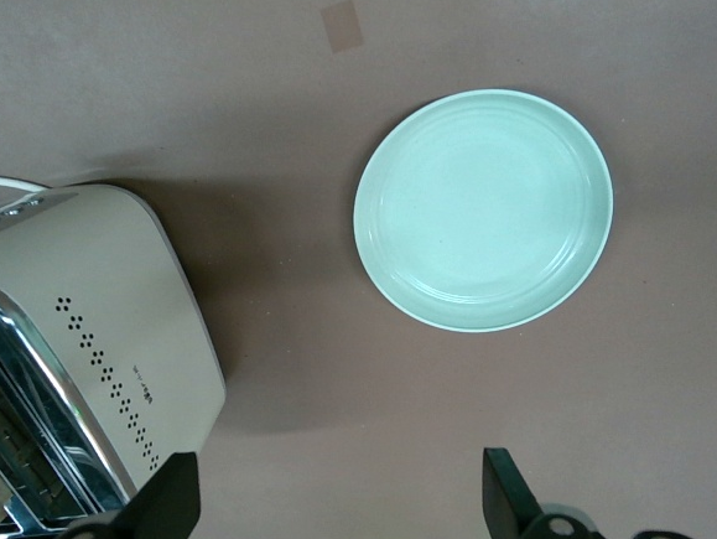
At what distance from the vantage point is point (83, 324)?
0.297 metres

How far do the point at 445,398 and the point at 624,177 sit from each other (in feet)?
0.854

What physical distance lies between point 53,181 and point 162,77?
0.451 feet

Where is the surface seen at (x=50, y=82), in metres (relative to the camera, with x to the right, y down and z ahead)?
(-0.237, -0.144, 0.377)

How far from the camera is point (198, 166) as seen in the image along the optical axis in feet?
1.299

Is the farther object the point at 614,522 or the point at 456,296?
the point at 614,522

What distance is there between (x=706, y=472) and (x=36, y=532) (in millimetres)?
618

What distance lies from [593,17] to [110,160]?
1.251ft

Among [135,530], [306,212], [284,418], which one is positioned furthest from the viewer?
[284,418]

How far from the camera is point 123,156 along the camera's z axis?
0.398 m

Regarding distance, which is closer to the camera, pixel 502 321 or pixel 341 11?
pixel 341 11

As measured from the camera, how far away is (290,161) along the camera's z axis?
38.8cm

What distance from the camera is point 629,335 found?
0.431 m

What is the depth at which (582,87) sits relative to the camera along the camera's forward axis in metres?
0.345

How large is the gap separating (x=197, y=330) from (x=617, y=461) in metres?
0.452

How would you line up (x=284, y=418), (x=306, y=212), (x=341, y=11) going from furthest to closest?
(x=284, y=418) → (x=306, y=212) → (x=341, y=11)

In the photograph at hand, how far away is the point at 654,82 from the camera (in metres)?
0.339

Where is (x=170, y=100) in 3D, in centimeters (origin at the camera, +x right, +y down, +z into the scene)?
(-14.5, -13.0, 37.5)

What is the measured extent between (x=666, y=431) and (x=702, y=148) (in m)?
0.291

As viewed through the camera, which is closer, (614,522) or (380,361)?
(380,361)

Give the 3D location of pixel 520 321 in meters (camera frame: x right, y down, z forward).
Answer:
(0.139, 0.045, 0.405)

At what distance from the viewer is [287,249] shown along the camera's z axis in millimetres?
422

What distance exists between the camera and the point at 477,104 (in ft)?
1.130
